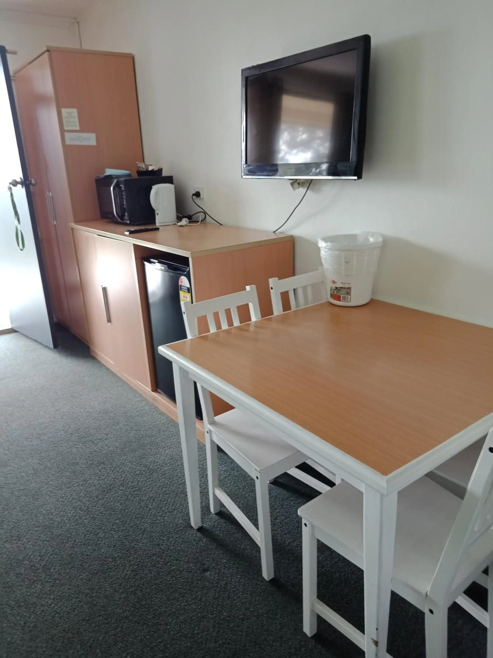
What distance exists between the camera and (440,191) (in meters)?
1.62

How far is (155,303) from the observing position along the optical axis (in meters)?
2.46

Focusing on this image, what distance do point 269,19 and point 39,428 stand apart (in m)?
2.40

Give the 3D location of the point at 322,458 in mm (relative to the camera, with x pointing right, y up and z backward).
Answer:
(162, -276, -956)

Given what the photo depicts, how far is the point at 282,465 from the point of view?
144 centimetres

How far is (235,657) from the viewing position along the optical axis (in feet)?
4.19

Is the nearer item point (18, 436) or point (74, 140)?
point (18, 436)

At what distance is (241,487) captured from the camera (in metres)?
1.96

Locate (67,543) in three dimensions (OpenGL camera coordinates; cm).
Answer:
(-68, -82, -170)

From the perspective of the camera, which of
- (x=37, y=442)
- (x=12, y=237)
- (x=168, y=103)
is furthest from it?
(x=12, y=237)

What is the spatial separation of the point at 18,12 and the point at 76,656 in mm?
4355

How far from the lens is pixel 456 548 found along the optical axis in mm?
889

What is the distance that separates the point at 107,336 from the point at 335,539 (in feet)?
7.76

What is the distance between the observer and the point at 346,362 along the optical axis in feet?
4.36

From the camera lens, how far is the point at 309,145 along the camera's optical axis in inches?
74.7

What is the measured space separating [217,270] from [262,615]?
1.36 meters

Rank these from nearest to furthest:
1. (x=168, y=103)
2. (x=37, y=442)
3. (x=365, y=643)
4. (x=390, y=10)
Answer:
1. (x=365, y=643)
2. (x=390, y=10)
3. (x=37, y=442)
4. (x=168, y=103)

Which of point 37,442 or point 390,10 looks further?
point 37,442

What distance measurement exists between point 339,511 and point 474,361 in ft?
1.93

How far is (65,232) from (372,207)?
2418 mm

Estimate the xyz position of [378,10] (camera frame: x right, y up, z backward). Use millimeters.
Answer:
(486, 1173, -1649)

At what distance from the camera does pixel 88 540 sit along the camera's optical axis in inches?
67.4
